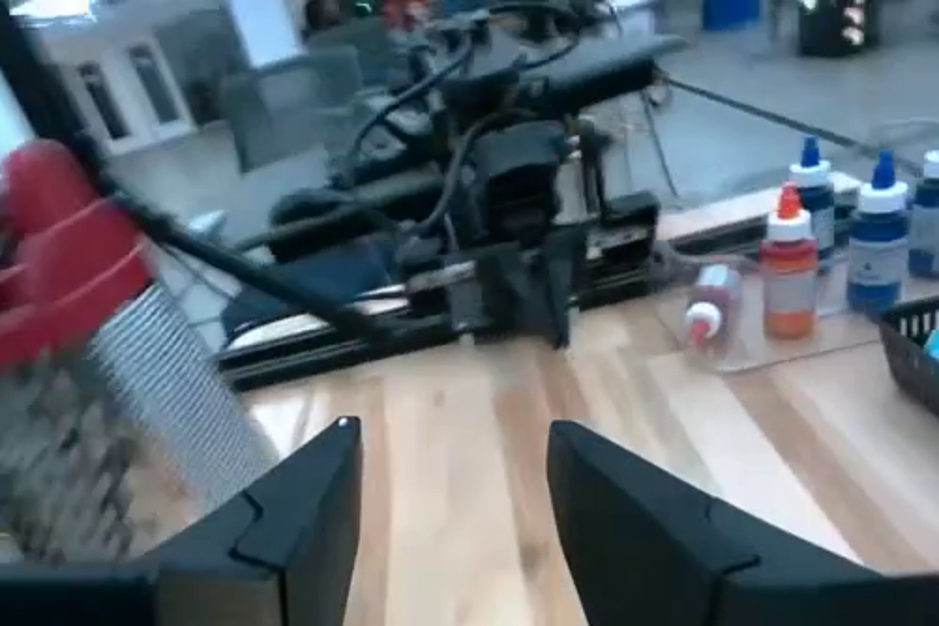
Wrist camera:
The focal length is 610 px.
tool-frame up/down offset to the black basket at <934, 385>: down: 3.9 inches
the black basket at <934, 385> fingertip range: 16.0 inches
